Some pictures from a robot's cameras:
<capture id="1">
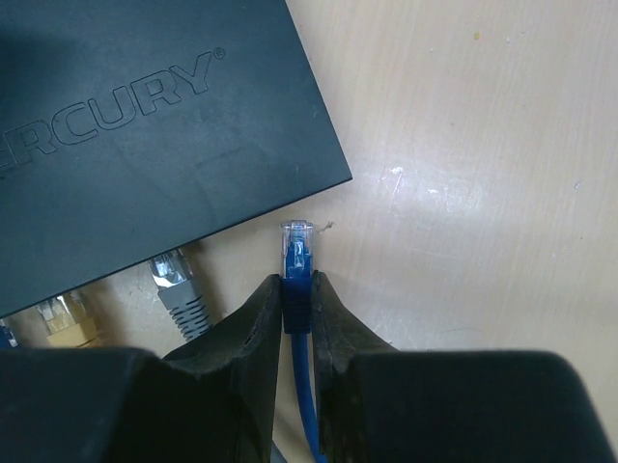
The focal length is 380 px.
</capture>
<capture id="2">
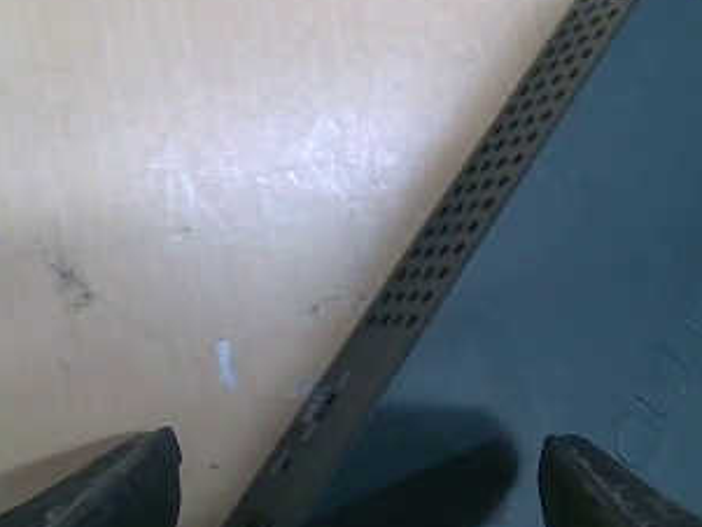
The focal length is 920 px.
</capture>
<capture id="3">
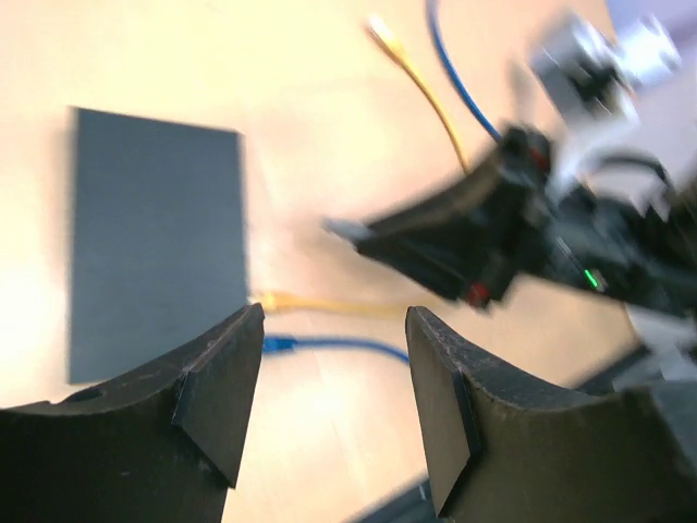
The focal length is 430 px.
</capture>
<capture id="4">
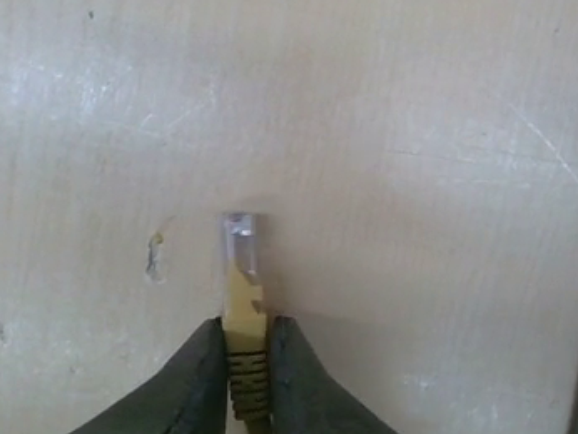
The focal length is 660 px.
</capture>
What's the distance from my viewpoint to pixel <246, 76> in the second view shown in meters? 0.16 metres.
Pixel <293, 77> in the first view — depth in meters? 0.13 metres.
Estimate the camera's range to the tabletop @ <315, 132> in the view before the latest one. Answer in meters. 0.35 metres.
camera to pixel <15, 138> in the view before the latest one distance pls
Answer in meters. 0.25 metres.
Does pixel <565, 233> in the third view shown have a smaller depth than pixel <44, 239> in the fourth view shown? No.
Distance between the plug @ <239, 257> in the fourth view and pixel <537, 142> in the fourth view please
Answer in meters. 0.07 metres.
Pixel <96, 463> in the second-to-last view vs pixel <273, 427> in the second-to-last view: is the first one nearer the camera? Yes.
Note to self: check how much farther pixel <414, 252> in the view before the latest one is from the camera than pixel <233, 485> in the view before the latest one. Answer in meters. 0.16 metres.
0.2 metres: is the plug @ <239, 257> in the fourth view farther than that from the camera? No.
